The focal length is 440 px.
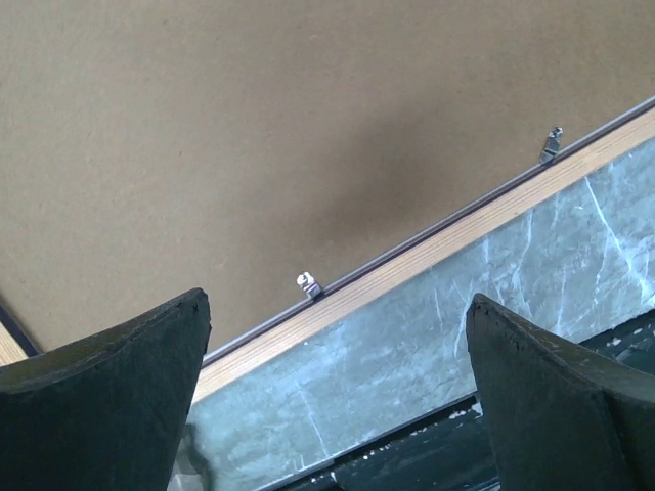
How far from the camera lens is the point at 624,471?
2.34 inches

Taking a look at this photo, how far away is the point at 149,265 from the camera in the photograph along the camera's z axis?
0.863ft

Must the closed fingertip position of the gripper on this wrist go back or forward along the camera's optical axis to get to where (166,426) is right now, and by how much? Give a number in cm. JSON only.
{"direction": "back", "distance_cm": 3.2}

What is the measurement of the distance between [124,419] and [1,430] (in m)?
0.035

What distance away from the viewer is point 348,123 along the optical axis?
25.5 centimetres

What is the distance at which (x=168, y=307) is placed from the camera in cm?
12.5

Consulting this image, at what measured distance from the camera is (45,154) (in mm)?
249

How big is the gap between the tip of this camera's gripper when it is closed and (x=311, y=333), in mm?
120

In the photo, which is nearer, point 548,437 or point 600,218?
point 548,437

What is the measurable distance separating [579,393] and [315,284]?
19.0 centimetres

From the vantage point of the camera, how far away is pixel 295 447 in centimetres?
29.2

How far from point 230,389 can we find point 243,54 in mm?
199

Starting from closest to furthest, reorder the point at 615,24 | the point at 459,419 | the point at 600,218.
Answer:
the point at 615,24 < the point at 600,218 < the point at 459,419

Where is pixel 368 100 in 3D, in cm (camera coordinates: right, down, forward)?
(2.4, -8.3, 25.3)

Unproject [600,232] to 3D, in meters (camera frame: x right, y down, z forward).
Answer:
(0.178, -0.008, 0.275)

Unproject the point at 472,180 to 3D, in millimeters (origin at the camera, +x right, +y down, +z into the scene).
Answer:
(87, -39, 259)

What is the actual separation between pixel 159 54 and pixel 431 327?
0.737 feet

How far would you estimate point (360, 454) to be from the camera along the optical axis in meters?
0.295

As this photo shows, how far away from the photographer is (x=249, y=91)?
249 mm

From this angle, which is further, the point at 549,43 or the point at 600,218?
the point at 600,218

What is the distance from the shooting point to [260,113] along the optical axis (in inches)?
9.89

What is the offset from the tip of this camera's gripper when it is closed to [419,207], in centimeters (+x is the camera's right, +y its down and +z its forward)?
(5.2, -4.2, 11.5)

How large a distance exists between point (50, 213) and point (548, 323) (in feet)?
1.021

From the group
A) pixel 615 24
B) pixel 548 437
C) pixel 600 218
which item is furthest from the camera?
pixel 600 218

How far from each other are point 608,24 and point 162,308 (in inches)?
10.87

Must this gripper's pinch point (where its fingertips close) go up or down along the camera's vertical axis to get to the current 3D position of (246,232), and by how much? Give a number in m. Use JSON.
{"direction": "up", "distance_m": 0.026}

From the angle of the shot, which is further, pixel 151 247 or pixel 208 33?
pixel 151 247
